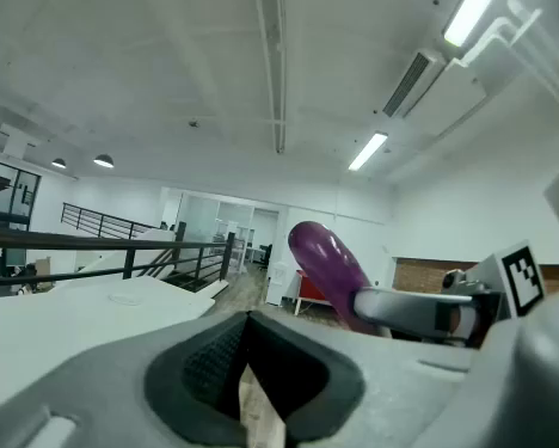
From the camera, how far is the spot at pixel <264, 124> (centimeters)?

about 397.0 cm

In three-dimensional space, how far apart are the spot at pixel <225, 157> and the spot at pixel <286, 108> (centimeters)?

about 243.5 cm

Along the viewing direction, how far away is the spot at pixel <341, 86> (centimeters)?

about 248.8 cm

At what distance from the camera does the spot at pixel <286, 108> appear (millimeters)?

about 3074 mm

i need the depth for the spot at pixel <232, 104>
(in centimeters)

about 337.4 cm

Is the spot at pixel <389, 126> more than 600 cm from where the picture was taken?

no

